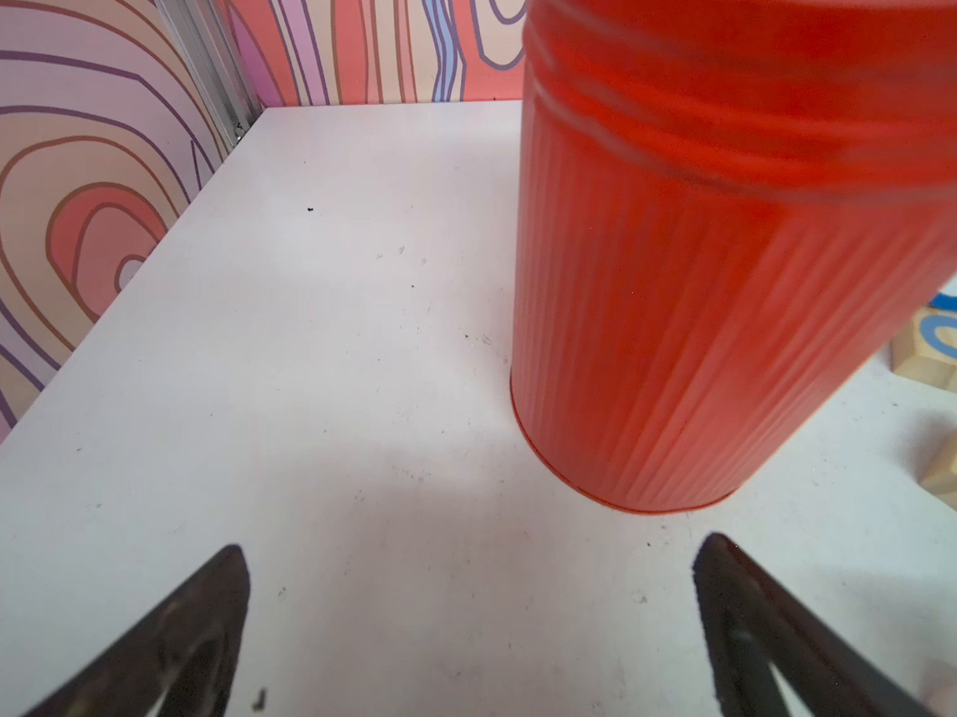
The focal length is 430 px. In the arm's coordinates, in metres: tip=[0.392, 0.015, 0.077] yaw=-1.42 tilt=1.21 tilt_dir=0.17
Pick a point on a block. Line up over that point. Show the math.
Block: pixel (948, 352)
Going straight down, the gripper lands at: (467, 631)
Error right in the picture ≈ 0.201 m
Error up in the picture ≈ 0.084 m
Picture right, in the arm's axes = (cos(yaw), sin(yaw)) = (cos(-1.42), sin(-1.42)) = (0.150, -0.989)
Picture up, in the arm's axes = (-sin(yaw), cos(yaw)) = (0.989, 0.150)
Move = error right × picture right + error up × picture up = 0.201 × (0.150, -0.989) + 0.084 × (0.989, 0.150) = (0.113, -0.186) m
Target = tip + move = (0.392, 0.015) + (0.113, -0.186) = (0.505, -0.171) m
Length of the move = √(0.113² + (-0.186)²) = 0.218 m
Lined up to begin with (within 0.02 m)? 0.218 ≥ 0.02, so no
